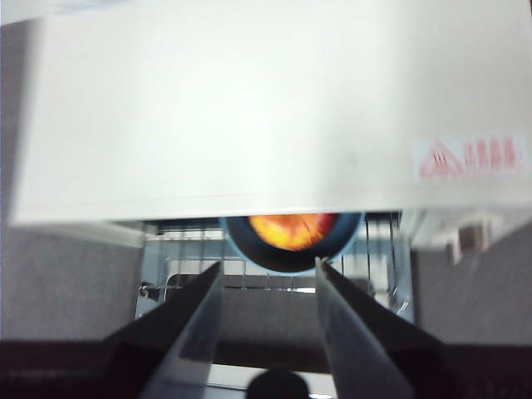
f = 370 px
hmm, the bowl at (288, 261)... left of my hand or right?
For the bowl at (288, 261), it's right.
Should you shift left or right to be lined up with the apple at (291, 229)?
I'd say right.
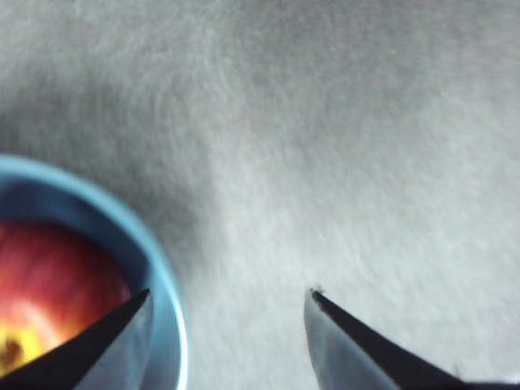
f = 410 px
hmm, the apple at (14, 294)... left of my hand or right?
For the apple at (14, 294), it's left.
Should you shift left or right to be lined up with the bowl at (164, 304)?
I'd say left.
